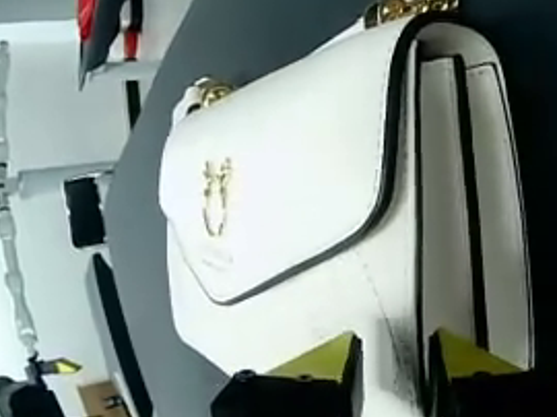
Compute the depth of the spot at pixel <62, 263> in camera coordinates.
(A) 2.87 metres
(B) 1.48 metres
(A) 2.87 metres
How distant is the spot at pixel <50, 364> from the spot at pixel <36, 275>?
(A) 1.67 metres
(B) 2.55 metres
(B) 2.55 metres
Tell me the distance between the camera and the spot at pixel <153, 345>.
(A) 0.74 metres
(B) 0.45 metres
(A) 0.74 metres
